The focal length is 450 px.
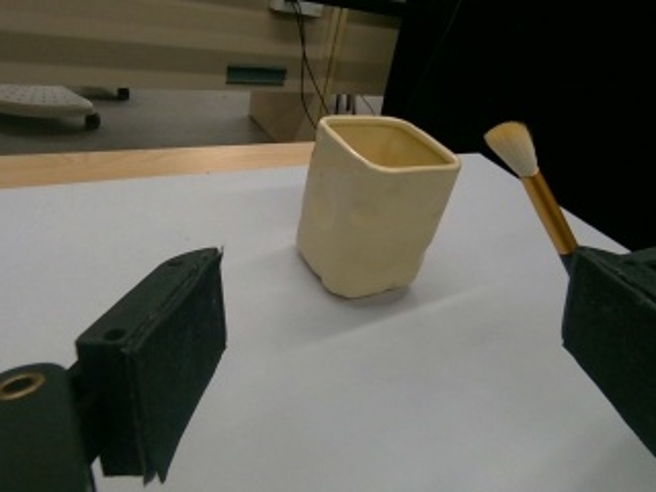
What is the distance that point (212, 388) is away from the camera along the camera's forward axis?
24.4 cm

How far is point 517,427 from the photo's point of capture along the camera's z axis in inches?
10.18

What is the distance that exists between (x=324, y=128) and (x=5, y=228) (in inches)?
9.10

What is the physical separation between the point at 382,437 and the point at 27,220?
0.939 feet

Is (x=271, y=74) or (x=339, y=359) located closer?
(x=339, y=359)

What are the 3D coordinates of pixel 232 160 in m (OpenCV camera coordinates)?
(-0.105, -0.094, 0.499)

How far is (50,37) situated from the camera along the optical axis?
1.162 m

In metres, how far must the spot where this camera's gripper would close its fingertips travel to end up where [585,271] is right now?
0.045

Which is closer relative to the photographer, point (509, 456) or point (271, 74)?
point (509, 456)

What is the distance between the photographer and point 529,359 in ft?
1.005

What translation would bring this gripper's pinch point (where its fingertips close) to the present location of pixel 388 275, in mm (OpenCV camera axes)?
(28, 14, 203)

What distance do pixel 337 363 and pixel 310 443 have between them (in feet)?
0.183

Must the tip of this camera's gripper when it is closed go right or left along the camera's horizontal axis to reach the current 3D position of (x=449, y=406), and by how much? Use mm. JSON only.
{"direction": "right", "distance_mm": 58}

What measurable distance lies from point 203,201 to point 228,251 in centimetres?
7.2

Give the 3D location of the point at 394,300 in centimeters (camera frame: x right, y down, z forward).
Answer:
(5.0, 4.1, 33.2)

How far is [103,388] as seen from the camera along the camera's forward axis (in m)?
0.066

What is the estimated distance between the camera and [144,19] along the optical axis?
4.035 feet

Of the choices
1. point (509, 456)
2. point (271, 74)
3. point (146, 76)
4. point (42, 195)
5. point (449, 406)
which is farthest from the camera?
point (271, 74)

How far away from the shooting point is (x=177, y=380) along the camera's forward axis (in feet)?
0.256

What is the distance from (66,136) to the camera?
1626 mm

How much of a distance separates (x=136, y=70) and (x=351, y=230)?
4.156 feet

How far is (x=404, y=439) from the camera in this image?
0.239 m

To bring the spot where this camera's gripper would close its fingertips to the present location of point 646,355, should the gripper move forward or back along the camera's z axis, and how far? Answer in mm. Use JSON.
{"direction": "back", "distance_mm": 40}

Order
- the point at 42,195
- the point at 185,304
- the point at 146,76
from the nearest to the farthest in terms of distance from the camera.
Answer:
the point at 185,304 → the point at 42,195 → the point at 146,76

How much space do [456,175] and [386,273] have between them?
0.083 meters

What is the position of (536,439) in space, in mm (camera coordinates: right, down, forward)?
(122, 114, 254)

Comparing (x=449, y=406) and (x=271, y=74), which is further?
(x=271, y=74)
